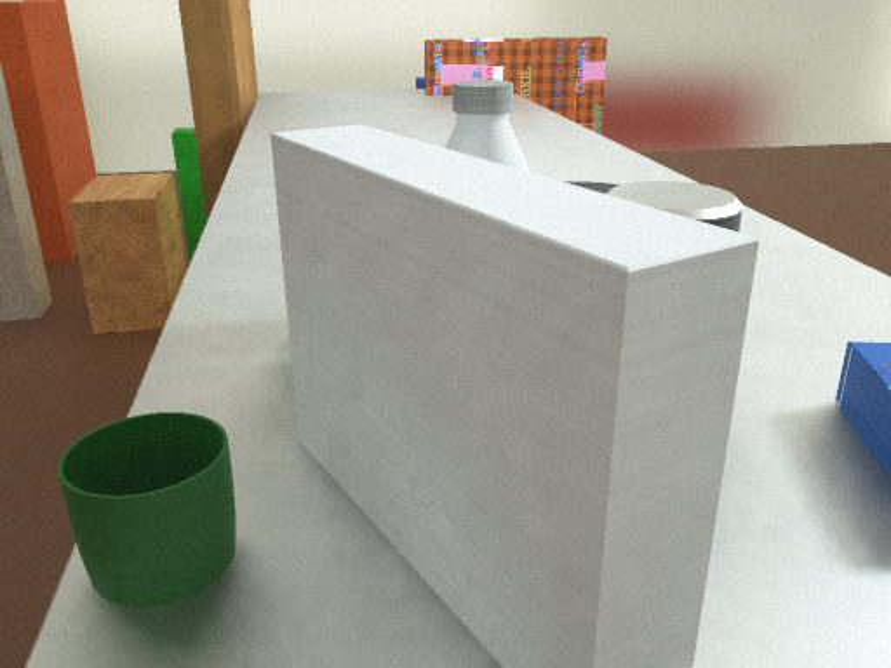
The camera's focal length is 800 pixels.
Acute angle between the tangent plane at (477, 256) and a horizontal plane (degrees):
90
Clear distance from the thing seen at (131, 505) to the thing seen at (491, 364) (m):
0.052
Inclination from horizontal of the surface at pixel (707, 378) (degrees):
90
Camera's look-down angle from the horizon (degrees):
23
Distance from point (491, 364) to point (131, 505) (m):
0.141
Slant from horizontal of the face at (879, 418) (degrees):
90
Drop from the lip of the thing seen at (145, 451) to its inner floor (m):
0.047
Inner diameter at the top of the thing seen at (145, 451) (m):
0.059
